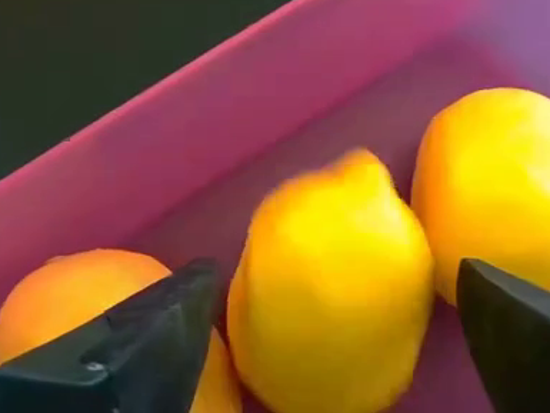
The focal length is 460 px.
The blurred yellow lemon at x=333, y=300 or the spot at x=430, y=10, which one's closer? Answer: The nearer one is the blurred yellow lemon at x=333, y=300.
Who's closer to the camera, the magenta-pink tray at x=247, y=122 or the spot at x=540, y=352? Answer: The spot at x=540, y=352 is closest.
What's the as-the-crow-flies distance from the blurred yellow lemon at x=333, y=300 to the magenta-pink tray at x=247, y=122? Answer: About 6.3 cm apart.
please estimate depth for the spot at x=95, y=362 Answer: 6.5 cm, roughly.
